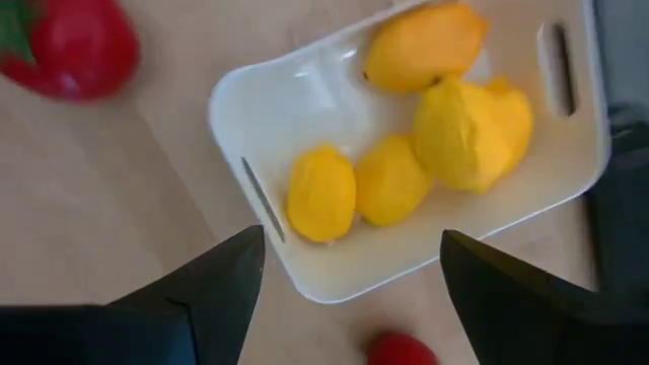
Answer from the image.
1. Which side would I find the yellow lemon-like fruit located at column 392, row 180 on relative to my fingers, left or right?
Right
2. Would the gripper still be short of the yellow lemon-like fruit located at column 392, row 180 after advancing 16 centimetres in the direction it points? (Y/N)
N
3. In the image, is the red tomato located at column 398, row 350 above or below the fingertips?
Below
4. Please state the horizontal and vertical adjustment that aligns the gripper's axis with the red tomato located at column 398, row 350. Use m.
Right 0.050 metres / down 0.172 metres
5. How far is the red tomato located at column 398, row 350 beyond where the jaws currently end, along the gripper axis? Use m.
0.112 metres
